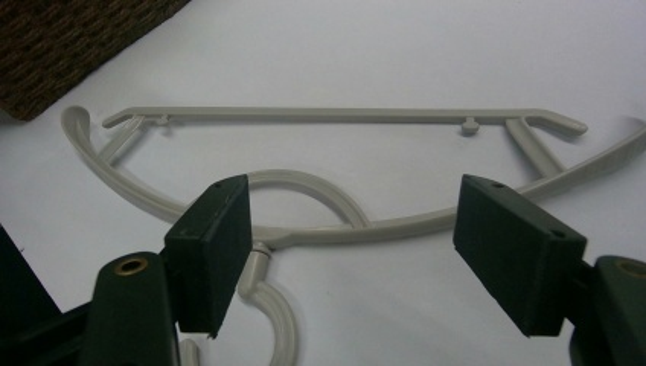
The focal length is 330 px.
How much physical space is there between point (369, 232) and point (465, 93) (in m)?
0.121

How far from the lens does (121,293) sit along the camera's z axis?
0.062 m

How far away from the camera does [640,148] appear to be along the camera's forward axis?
0.595 ft

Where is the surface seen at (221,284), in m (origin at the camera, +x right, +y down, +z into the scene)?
(-0.024, 0.024, 0.078)

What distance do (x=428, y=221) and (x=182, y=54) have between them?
0.959 ft

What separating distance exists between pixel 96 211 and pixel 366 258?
0.204 meters

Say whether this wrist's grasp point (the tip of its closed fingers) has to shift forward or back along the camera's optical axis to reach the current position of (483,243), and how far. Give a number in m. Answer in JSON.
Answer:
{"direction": "back", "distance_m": 0.022}

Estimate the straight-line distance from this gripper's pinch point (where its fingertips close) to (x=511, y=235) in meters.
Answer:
0.050

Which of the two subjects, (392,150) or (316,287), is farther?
(392,150)

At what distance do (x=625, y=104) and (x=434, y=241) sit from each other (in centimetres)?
14.6

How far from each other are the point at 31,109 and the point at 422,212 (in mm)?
378

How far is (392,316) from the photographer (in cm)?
16.3

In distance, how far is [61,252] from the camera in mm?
232

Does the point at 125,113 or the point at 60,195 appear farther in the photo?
the point at 125,113

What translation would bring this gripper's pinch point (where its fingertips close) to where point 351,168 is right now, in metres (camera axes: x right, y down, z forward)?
(0.010, -0.016, 0.104)

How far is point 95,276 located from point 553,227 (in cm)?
25.1

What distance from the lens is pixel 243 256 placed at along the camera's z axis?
9.4 cm

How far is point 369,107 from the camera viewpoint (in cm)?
23.9

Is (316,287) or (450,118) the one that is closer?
(316,287)

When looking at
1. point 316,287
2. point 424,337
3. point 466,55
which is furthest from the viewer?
point 466,55

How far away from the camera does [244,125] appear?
259mm

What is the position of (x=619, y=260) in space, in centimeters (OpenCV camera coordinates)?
(6.2, 1.6, 6.8)

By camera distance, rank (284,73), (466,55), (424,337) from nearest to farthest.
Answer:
(424,337) < (466,55) < (284,73)

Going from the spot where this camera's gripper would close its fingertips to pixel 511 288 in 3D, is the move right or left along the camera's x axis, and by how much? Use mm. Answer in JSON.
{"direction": "right", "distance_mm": 37}

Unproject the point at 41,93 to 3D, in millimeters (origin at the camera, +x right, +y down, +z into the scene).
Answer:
(-276, -87, 324)

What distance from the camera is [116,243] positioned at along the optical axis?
0.226 metres

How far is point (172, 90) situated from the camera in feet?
0.997
